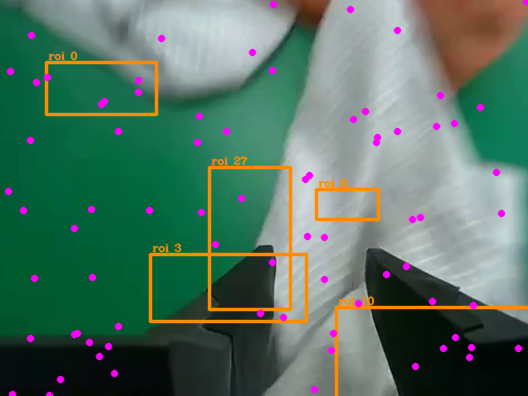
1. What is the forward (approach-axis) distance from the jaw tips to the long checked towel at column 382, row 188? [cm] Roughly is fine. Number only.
12
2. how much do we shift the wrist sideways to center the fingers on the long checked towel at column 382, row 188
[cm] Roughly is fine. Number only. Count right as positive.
+5
